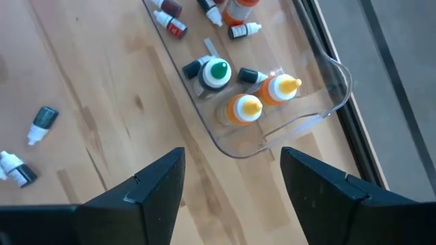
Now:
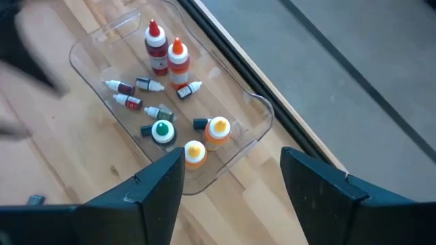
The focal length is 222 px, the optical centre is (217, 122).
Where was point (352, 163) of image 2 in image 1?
hidden
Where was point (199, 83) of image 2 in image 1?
[259, 26]
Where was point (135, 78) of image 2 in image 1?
out of view
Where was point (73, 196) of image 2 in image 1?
[89, 118]
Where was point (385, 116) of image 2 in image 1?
[401, 117]
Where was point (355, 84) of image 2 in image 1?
[386, 76]
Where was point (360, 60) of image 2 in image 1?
[402, 51]
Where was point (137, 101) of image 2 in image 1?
[182, 27]
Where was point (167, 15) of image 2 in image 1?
out of view
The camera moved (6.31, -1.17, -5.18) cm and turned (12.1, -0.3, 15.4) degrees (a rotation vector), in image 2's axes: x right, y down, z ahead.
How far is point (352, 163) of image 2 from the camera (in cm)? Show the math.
In image 1: hidden, so can't triangulate
Depth by eye ≈ 134.3 cm
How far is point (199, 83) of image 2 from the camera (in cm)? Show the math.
In image 1: (259, 26)
Lens distortion: small
Corrected for the turn = (259, 26) rotated by (-12.1, 0.3, -15.4) degrees = (238, 70)
Disparity in x = 238 - 199 = 39 px
Pixels from centre = 238 - 217 = 21 px
Depth = (focal length · move right - pixels from centre · move ahead) / disparity = (222 · 6.31 - 21 · (-5.18)) / 39 = (1400.82 - (-108.78)) / 39 = 1509.6 / 39 = 38.7 cm
